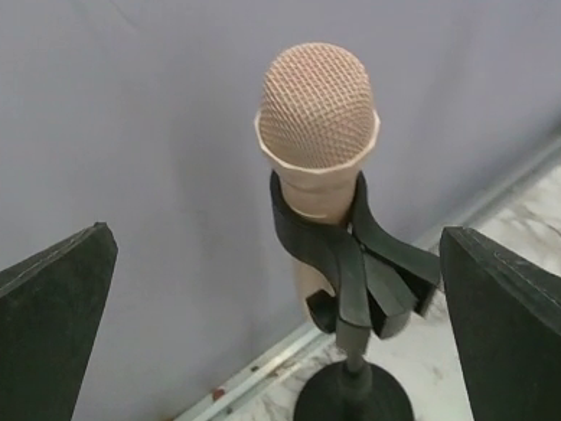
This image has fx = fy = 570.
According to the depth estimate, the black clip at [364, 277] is 242 mm from the camera.
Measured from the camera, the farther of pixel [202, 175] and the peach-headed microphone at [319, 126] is pixel [202, 175].
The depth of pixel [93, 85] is 265 mm.
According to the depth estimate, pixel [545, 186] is 645 mm from the camera.
